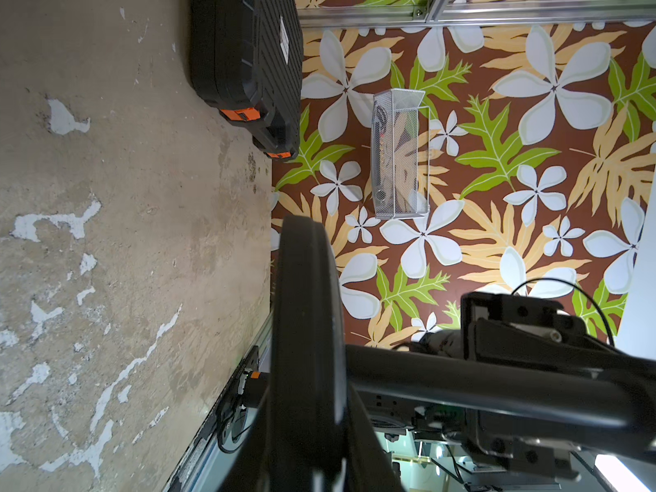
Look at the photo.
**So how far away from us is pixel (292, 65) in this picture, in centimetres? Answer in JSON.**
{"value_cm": 54.4}

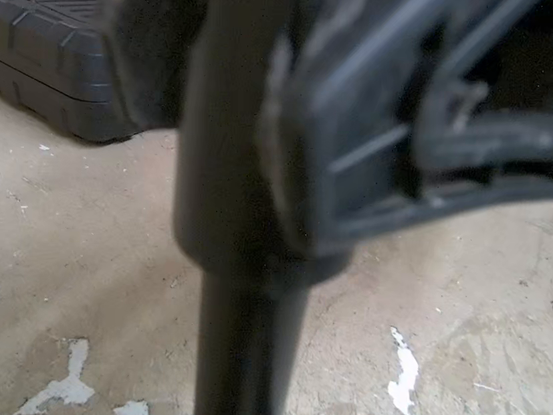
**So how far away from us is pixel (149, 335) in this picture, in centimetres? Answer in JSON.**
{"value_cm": 21.1}

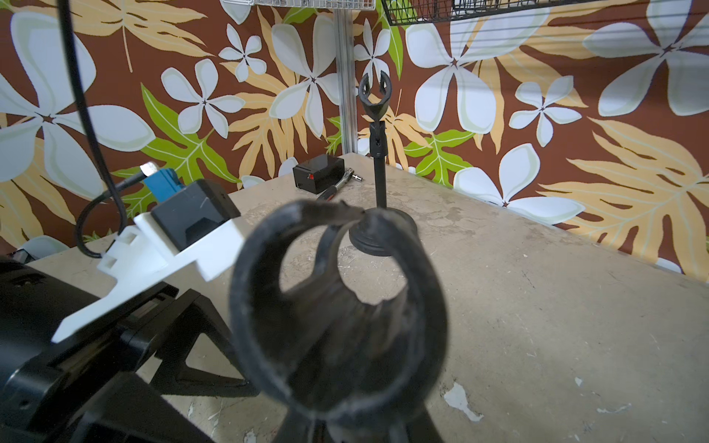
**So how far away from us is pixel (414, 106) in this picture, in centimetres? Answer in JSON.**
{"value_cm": 58.1}

